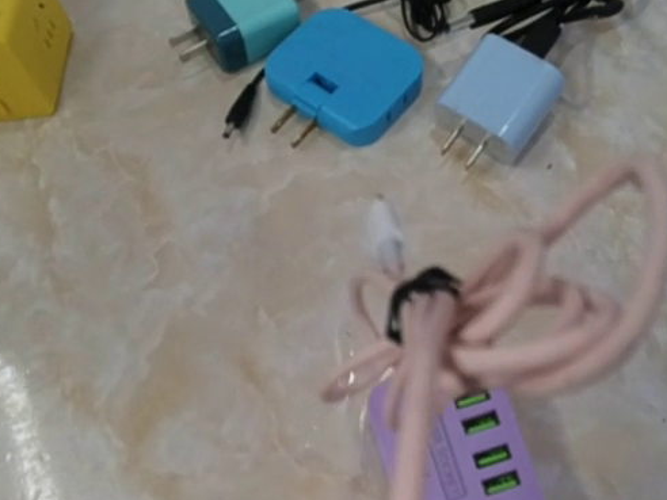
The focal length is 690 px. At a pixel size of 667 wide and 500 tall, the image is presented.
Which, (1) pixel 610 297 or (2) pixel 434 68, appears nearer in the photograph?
(1) pixel 610 297

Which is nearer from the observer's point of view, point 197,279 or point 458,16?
point 197,279

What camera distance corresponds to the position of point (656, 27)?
33.6cm

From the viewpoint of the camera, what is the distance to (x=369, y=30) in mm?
324

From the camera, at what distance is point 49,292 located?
298 mm

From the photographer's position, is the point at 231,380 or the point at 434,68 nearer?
the point at 231,380

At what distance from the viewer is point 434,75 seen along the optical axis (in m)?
0.331

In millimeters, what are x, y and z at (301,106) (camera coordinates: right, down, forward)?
(-15, -66, 313)

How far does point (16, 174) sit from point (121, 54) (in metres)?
0.083

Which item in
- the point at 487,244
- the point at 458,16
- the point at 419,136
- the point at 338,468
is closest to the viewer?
the point at 338,468

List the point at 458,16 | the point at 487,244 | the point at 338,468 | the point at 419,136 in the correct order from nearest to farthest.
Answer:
the point at 338,468
the point at 487,244
the point at 419,136
the point at 458,16

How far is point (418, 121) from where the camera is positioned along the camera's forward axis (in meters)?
0.320

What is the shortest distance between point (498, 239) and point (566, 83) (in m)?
0.094

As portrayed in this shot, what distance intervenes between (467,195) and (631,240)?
0.247 feet

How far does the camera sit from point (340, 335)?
0.918 ft

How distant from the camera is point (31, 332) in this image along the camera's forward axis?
29.1 centimetres

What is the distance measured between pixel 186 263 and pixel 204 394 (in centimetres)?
5.9

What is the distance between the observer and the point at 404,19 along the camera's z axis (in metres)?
0.338

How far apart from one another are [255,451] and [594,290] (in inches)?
6.07

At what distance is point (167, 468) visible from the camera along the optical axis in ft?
0.861

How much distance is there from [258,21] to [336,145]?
7.2 cm

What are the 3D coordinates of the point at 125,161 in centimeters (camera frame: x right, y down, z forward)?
(-9.9, -4.2, 32.4)

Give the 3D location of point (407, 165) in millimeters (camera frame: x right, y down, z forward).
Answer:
(33, -38, 310)
